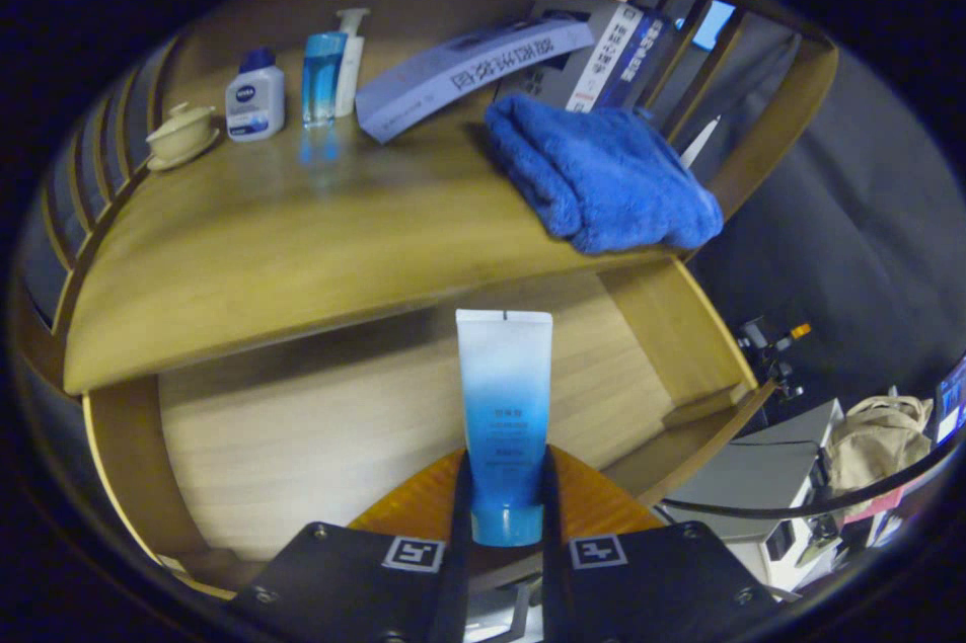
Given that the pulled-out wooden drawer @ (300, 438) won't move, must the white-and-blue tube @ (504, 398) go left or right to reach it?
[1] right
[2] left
2
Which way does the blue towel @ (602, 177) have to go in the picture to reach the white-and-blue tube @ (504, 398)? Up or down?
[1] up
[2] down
2
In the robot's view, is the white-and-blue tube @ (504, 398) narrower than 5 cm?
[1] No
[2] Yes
2
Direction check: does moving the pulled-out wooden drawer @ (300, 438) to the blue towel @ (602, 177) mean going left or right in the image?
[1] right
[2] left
1
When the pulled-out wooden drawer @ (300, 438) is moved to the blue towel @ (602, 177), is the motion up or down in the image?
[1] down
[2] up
2
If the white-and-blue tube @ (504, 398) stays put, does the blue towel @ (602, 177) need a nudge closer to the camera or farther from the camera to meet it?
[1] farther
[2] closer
2
